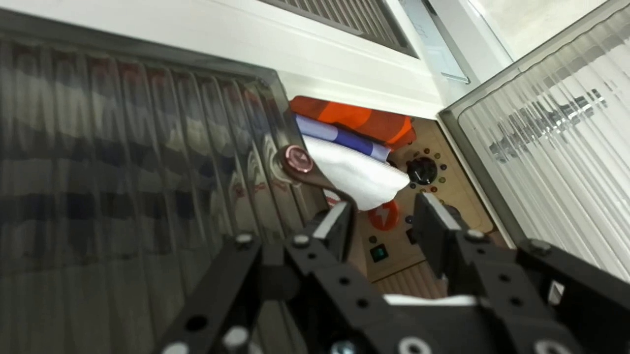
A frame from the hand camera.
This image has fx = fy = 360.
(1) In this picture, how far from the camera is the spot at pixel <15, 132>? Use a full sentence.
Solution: The camera sees the spot at pixel <15, 132> at a depth of 5.0 in.
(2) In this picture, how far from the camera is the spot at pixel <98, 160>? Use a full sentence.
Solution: The camera sees the spot at pixel <98, 160> at a depth of 5.4 in.
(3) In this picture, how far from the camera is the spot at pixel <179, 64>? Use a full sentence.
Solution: The camera sees the spot at pixel <179, 64> at a depth of 7.1 in.
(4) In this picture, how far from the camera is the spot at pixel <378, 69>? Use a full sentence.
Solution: The camera sees the spot at pixel <378, 69> at a depth of 11.7 in.
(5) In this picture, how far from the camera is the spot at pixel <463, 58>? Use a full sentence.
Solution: The camera sees the spot at pixel <463, 58> at a depth of 27.2 in.
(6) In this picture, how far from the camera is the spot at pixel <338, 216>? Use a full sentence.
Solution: The camera sees the spot at pixel <338, 216> at a depth of 5.6 in.
